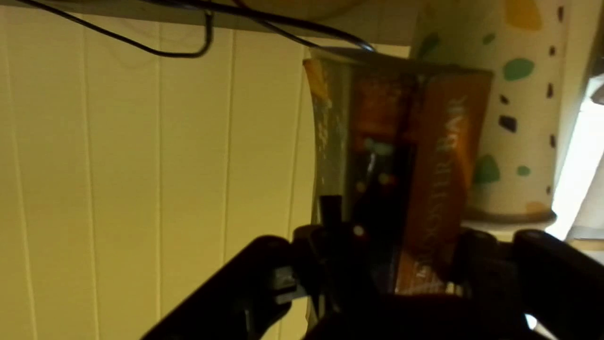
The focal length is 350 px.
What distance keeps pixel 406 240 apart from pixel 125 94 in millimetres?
384

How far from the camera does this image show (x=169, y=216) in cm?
43.6

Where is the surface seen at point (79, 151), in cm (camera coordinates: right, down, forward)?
(-26.7, -2.5, 41.1)

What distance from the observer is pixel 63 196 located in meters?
0.424

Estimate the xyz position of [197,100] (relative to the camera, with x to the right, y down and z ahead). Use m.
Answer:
(-0.123, -0.084, 0.403)

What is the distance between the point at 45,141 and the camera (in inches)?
16.02

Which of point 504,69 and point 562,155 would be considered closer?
point 504,69

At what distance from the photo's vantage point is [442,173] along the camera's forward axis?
4.49 inches

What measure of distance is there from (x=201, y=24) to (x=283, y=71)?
102 millimetres

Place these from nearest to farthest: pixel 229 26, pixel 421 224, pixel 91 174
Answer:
pixel 421 224 → pixel 229 26 → pixel 91 174

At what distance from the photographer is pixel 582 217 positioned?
0.437m

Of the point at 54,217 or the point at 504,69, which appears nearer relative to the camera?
the point at 504,69

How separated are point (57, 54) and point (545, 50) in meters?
0.451

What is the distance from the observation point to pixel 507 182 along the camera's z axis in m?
0.143

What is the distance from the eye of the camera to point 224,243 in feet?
1.473

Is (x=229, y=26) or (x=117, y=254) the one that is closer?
(x=229, y=26)

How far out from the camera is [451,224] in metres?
0.122

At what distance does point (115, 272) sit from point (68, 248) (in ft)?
0.212

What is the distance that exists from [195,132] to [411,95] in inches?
13.64

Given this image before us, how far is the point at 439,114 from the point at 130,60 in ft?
1.260

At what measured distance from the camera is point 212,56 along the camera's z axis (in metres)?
0.392

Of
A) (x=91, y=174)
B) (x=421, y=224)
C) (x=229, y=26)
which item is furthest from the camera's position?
(x=91, y=174)

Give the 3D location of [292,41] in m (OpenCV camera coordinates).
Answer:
(-0.013, -0.148, 0.394)
